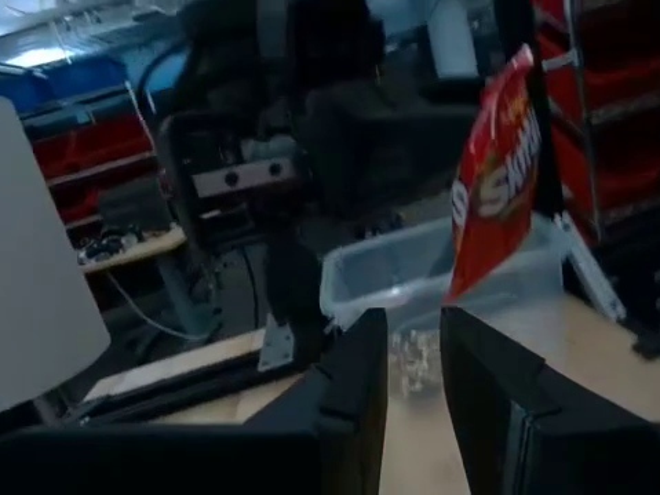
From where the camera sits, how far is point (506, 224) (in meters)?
0.141

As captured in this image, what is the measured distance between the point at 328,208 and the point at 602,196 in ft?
4.975

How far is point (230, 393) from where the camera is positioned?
2.069ft

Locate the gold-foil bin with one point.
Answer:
[392, 280]

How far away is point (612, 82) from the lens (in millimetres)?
1287

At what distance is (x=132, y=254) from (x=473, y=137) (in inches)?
105.99

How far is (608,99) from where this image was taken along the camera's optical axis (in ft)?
4.304

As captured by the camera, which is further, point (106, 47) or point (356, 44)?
point (106, 47)

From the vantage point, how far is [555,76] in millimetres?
1383

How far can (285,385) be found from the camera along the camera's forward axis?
0.606m

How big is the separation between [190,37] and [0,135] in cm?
24.1

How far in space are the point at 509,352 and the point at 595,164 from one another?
1.577 meters

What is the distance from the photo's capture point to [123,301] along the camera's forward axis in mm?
3122

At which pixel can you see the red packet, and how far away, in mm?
(493, 178), 132 mm

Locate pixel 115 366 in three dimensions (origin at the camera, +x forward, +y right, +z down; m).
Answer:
(2.790, -1.291, 0.717)

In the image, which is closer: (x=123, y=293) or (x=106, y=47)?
(x=123, y=293)

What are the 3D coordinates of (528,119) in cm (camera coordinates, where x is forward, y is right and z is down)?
(13.4, 6.2, -4.0)

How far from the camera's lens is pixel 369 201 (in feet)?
0.638
